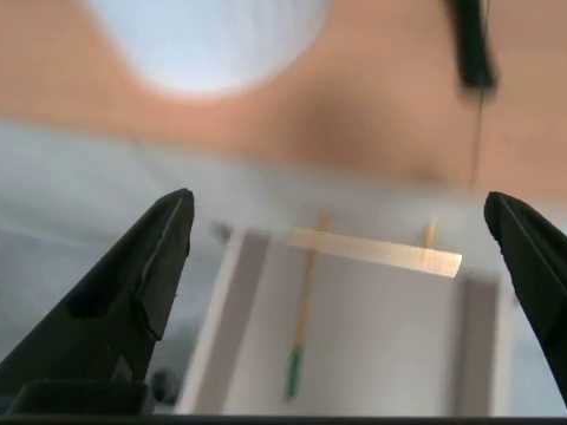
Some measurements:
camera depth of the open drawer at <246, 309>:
59.4 centimeters.
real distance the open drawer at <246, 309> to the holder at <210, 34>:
45.1 centimeters.
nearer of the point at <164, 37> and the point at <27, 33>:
The point at <164, 37>.
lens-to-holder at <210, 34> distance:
21.8 centimeters.
